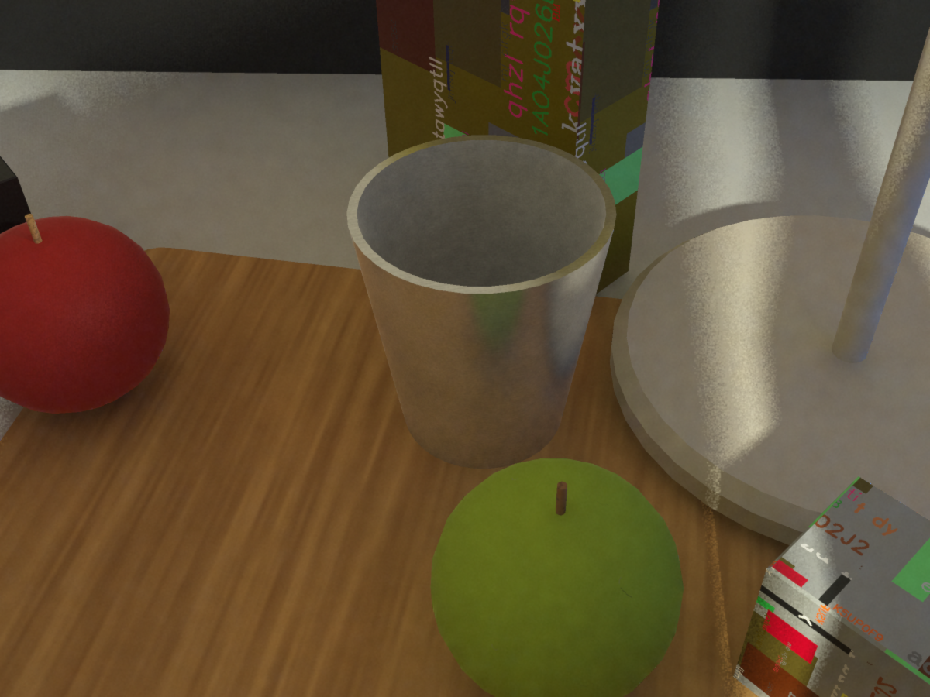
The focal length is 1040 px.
[request] What's the range from the camera to the cup at pixel x=482, y=341 (inches)?
[reply] Approximately 11.8 inches
[request] Which sits closer to the camera, the spot at x=849, y=504 or the spot at x=769, y=60, in this frame?
[reply] The spot at x=849, y=504
[request] Which one is less deep in the scene, the spot at x=418, y=286 or the spot at x=101, y=133?
[reply] The spot at x=418, y=286
[request] Distance of the spot at x=23, y=366 from the lens (inches)?
[reply] Approximately 13.2 inches
[request] Report the point-to-point distance between the cup at pixel x=482, y=341 and the spot at x=101, y=133. In inches, please.
[reply] Approximately 11.9 inches
[request] Camera distance of the spot at x=367, y=384 (inches)?
[reply] Approximately 15.1 inches
